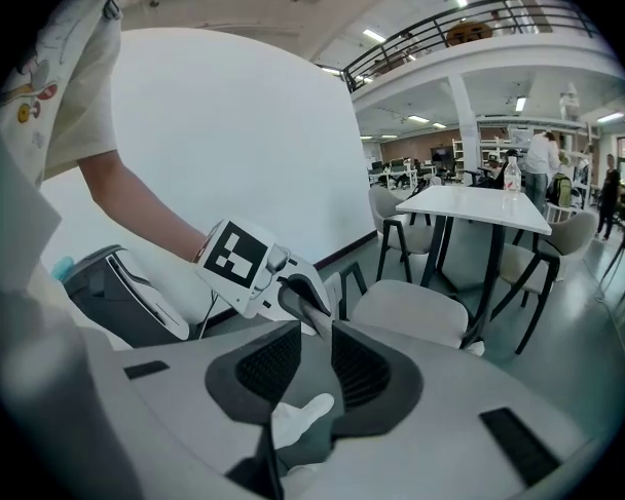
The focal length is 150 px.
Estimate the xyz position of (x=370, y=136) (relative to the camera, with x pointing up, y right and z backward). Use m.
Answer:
(3.761, 1.896, -4.219)

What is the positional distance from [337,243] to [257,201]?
3.285ft

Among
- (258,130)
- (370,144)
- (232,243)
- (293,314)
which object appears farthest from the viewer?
(370,144)

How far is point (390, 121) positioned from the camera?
3831 millimetres

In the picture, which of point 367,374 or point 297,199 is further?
point 297,199

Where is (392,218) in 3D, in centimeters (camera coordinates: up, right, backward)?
(27.3, 68.5, -122.9)

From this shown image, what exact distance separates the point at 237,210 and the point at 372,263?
1409 mm

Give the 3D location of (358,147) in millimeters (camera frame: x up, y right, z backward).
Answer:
(1217, 536, -1588)

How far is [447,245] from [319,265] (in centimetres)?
126.3

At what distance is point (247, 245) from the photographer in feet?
0.51

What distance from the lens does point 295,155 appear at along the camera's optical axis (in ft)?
4.20

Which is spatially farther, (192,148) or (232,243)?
(192,148)

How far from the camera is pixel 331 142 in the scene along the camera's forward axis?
4.620 ft

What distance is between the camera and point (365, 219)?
1.93 m

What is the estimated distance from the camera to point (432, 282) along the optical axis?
43.08 inches

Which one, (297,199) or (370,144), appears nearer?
(297,199)

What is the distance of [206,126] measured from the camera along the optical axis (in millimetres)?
862

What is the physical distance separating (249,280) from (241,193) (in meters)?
1.23

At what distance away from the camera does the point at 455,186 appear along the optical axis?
0.85 meters

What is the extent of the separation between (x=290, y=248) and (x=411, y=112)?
540.0 cm

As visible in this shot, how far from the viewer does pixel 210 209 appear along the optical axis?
108.1 cm

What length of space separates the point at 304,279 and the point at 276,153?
4.406 feet

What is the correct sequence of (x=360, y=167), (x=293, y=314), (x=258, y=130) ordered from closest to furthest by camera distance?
(x=293, y=314) < (x=258, y=130) < (x=360, y=167)
